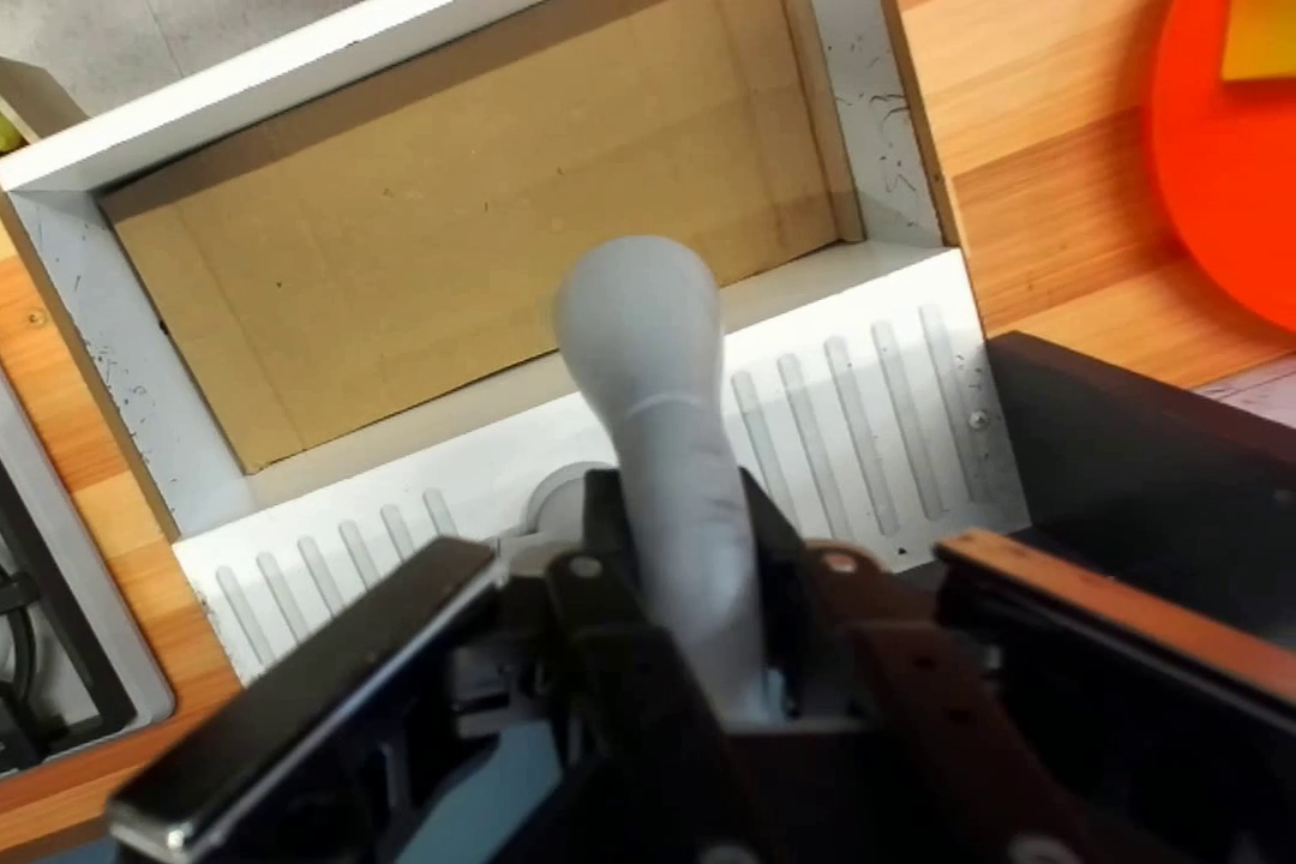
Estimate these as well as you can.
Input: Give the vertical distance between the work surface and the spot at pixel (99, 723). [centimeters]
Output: 1.7 centimeters
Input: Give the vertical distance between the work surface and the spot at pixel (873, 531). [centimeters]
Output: 0.0 centimeters
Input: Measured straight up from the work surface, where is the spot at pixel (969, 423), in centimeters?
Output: 0.0 centimeters
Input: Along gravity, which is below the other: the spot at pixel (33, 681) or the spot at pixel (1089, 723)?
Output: The spot at pixel (33, 681)
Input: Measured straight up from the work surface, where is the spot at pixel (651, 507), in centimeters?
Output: 17.8 centimeters
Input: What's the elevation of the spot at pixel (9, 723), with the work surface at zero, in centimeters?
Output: 2.4 centimeters
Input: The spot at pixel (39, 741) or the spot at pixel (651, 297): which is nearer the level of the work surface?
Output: The spot at pixel (39, 741)
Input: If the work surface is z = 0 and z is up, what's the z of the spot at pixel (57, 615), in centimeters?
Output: 2.2 centimeters
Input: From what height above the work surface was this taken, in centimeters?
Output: 32.5 centimeters
